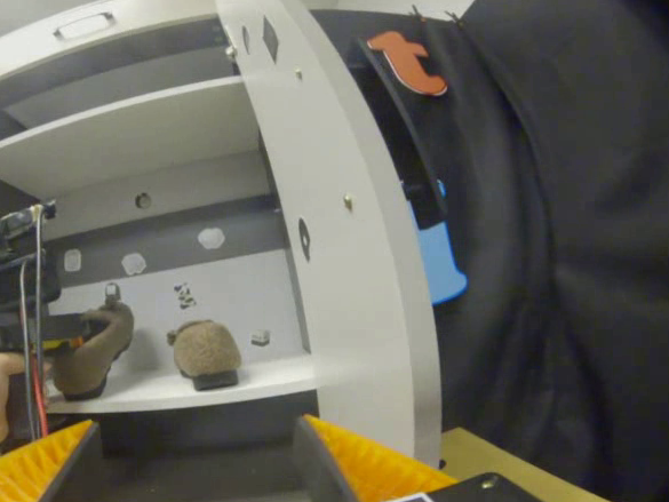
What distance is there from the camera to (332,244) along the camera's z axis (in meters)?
0.239

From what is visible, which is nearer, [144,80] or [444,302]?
[144,80]

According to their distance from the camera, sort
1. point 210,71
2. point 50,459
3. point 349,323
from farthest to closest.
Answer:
point 210,71, point 349,323, point 50,459

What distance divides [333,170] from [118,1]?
2.144 ft

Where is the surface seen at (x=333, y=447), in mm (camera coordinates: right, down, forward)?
(6, 80, 118)

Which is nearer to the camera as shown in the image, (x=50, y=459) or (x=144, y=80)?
(x=50, y=459)

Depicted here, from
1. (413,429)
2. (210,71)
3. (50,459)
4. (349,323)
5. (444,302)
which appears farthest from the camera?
(444,302)

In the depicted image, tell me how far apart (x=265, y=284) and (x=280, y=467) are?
36.6 cm

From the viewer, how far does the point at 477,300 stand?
847 mm

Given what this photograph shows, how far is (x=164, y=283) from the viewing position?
62.8 cm

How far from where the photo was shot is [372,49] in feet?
2.956

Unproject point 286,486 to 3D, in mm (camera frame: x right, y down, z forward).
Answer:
(-31, 344, 388)

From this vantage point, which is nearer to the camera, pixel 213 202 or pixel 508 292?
pixel 213 202

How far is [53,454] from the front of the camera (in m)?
0.078

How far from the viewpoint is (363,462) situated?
108 mm

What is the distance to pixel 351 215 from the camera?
7.48 inches

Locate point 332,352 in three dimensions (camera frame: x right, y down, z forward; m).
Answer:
(0.002, 0.090, 0.282)

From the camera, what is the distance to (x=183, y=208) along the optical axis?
2.184 ft

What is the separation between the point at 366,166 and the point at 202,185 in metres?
0.603

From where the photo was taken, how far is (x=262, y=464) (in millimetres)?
458

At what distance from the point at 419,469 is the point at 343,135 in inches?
6.29

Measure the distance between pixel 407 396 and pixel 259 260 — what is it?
1.833 ft

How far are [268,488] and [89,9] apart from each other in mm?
958
